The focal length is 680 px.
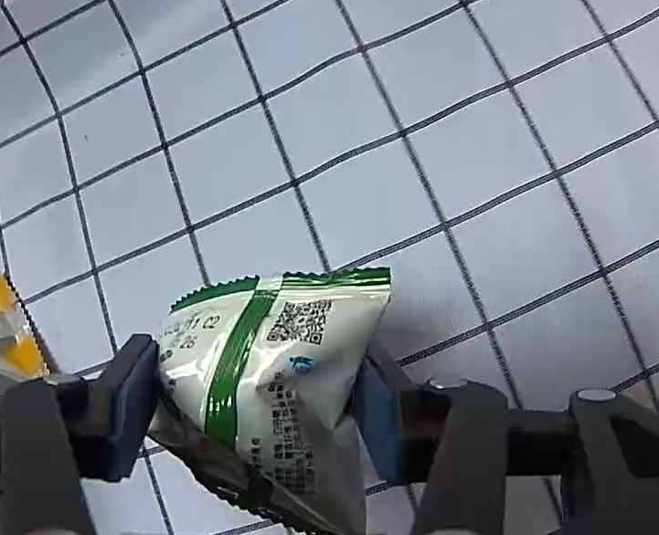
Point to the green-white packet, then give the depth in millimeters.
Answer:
[273,378], 118 millimeters

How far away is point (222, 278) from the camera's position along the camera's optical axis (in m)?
0.237

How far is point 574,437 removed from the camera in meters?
0.085

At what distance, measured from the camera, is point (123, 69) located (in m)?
0.261

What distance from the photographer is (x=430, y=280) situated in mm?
221

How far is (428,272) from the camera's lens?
0.221m

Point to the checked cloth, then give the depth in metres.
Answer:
(561, 99), 0.220 metres

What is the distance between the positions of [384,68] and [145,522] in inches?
7.25

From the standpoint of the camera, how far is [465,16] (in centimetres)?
23.2

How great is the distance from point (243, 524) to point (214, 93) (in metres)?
0.158

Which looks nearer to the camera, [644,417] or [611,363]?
[644,417]

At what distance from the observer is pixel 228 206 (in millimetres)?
241

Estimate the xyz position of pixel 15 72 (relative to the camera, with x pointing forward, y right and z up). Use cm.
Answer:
(25.8, -13.2, 8.1)

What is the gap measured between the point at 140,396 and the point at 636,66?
0.196m

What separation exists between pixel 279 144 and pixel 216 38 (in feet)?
0.178

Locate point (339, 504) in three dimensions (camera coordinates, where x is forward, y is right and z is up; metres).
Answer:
(0.127, 0.003, -0.046)

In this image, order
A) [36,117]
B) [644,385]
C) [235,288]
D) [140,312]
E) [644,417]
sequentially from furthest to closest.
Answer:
1. [36,117]
2. [140,312]
3. [644,385]
4. [235,288]
5. [644,417]

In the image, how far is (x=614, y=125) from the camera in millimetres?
214

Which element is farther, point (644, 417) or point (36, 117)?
point (36, 117)
